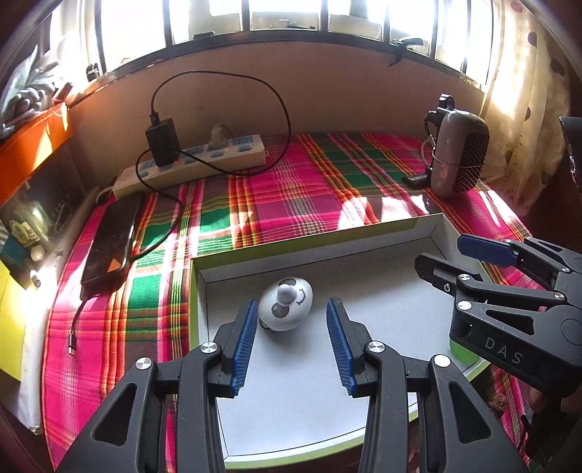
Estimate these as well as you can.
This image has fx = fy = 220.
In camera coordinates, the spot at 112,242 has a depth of 20.3 centimeters.
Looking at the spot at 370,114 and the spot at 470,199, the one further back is the spot at 370,114.
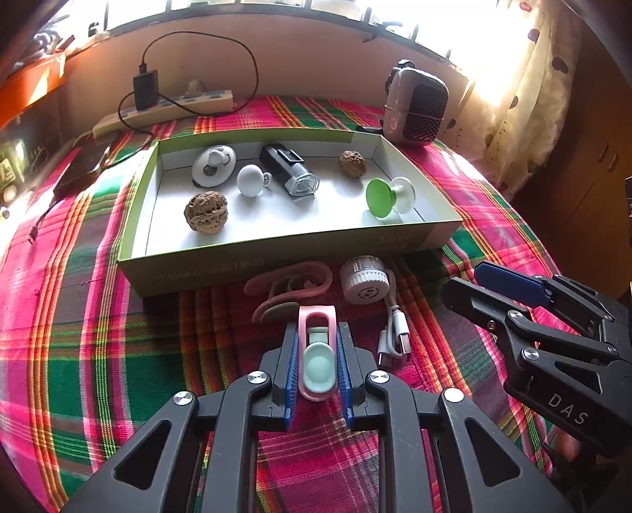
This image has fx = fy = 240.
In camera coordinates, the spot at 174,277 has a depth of 11.6 centimeters.
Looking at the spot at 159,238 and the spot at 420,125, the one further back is the spot at 420,125.
